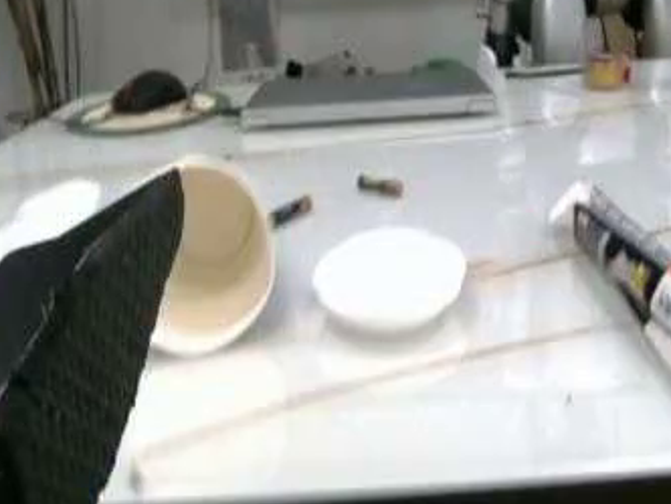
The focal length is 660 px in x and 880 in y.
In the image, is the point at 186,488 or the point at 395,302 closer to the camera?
the point at 186,488

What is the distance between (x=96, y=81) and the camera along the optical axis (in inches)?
107.41

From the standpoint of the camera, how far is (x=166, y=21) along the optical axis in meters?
2.660

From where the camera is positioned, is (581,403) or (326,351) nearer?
(581,403)

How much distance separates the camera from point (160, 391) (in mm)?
358

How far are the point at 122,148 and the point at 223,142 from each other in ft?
0.383

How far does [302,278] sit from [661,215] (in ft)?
0.915

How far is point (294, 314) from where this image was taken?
16.29 inches

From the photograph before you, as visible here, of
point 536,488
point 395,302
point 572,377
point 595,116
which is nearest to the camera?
point 536,488

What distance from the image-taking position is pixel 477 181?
585mm

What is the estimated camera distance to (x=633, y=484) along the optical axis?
28.3cm

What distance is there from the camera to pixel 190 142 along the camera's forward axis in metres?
0.765

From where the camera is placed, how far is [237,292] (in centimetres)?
39.5

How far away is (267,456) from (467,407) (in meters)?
0.097

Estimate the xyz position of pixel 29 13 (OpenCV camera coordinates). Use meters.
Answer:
(-1.109, -0.656, 2.438)

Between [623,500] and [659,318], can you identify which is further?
[659,318]

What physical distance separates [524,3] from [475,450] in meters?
0.946

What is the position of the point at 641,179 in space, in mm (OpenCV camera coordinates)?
(270, -48, 551)

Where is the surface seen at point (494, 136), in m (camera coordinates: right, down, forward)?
(0.174, -0.094, 0.694)

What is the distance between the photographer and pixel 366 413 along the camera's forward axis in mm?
327

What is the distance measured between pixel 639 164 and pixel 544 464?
14.86 inches

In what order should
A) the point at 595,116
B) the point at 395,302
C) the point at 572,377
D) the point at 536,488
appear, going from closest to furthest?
the point at 536,488 → the point at 572,377 → the point at 395,302 → the point at 595,116

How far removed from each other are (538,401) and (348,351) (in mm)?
107
